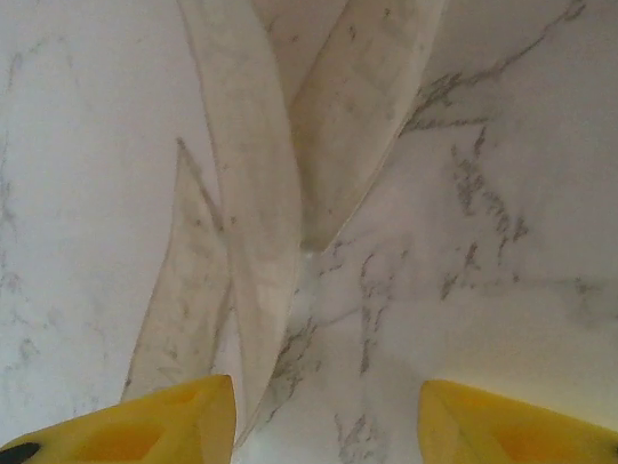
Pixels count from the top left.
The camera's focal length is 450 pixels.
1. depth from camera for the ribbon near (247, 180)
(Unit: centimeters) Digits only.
10.6
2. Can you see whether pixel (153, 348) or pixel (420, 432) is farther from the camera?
pixel (153, 348)
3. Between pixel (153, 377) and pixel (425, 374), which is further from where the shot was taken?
pixel (153, 377)
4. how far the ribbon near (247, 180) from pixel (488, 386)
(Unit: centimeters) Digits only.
6.7
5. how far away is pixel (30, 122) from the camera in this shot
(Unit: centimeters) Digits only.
16.3
